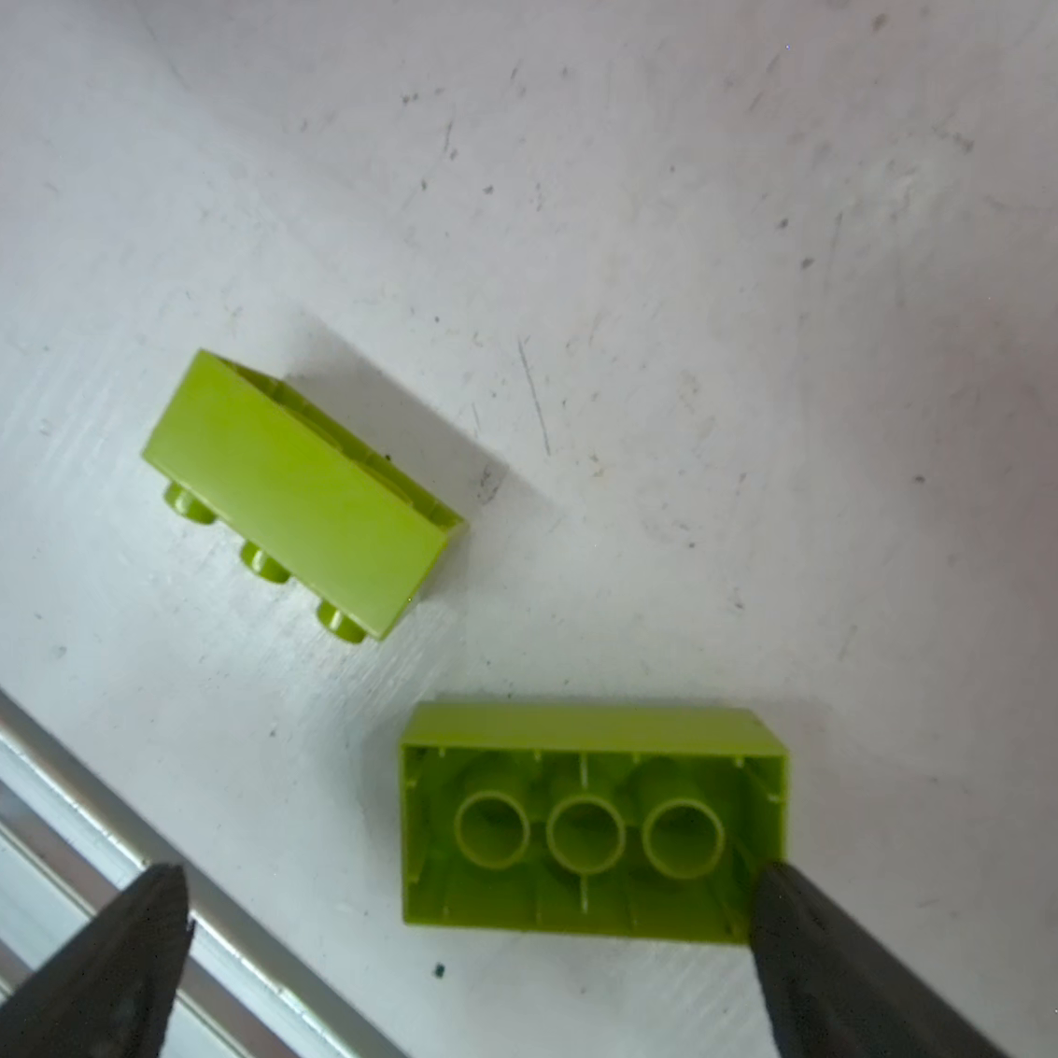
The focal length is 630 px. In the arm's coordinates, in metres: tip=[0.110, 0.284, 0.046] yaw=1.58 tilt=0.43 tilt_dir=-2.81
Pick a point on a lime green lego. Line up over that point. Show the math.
Lime green lego: at (581, 817)
Where the gripper would land: (469, 842)
Gap right in the picture ≈ 0.019 m
Gap up in the picture ≈ 0.003 m
Picture right, in the arm's axes = (cos(yaw), sin(yaw)) = (cos(1.58), sin(1.58)) = (-0.009, 1.000)
Picture up, in the arm's axes = (-sin(yaw), cos(yaw)) = (-1.000, -0.009)
Move = gap right × picture right + gap up × picture up = 0.019 × (-0.009, 1.000) + 0.003 × (-1.000, -0.009) = (-0.003, 0.019) m
Goal = tip + move = (0.110, 0.284) + (-0.003, 0.019) = (0.107, 0.303) m
Length of the move = √((-0.003)² + 0.019²) = 0.019 m
Lined up already (within 0.02 m)? 0.019 < 0.02, so yes
